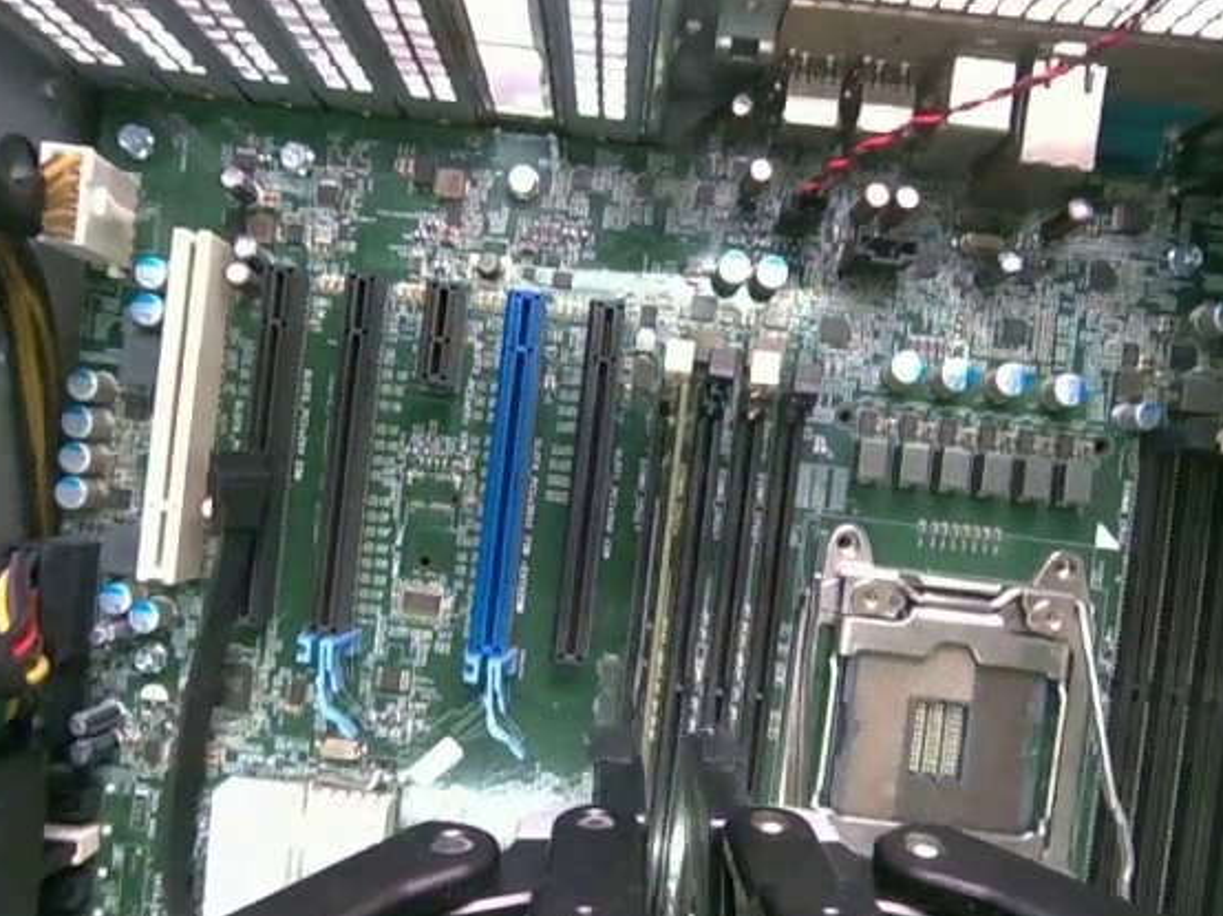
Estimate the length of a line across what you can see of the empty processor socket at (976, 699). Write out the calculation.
True size ~ 7.3 cm
Edge pixels: (806, 682), (1090, 711)
Apparent size = sqrt((1090 - 806)**2 + (711 - 682)**2) = 285 px
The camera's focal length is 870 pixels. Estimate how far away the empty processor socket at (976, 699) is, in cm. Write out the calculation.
Depth = focal length * true size / apparent size = 870 * 7.3 / 285 = 22.3 cm
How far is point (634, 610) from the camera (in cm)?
22.3
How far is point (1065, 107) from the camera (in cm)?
19.4
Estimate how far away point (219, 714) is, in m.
0.225
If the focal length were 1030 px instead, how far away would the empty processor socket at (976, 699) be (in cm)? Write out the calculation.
Depth = focal length * true size / apparent size = 1030 * 7.3 / 285 = 26.4 cm
